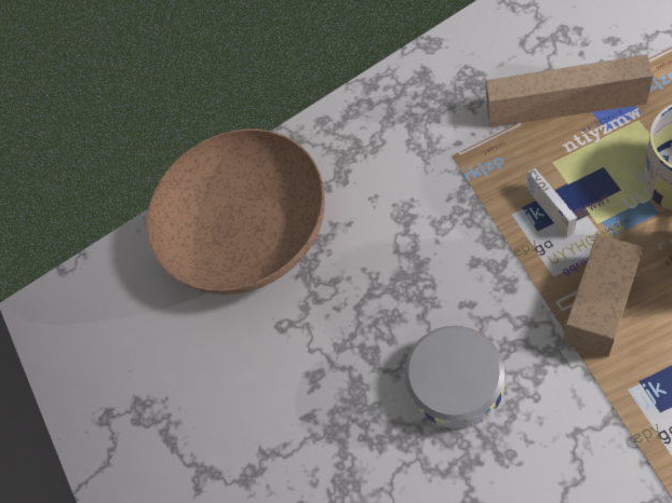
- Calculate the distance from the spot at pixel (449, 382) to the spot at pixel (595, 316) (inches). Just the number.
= 5
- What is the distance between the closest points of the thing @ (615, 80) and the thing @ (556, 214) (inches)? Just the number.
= 3
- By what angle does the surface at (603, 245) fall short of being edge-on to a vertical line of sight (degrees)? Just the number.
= 90
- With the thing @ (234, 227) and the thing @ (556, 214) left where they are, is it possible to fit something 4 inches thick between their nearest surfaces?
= Yes
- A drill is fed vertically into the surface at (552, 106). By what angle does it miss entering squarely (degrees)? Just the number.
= 90
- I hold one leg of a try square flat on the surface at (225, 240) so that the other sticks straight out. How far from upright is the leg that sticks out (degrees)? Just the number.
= 0
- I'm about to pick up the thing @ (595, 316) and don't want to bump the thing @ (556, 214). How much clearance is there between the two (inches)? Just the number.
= 1
